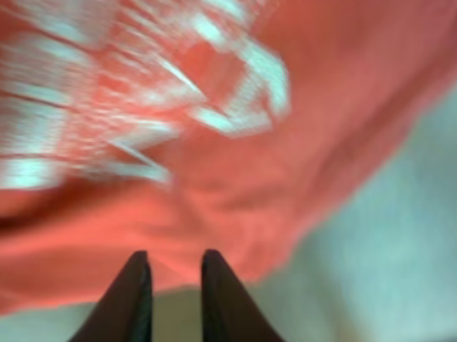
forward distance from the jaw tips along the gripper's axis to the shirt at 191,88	105 mm
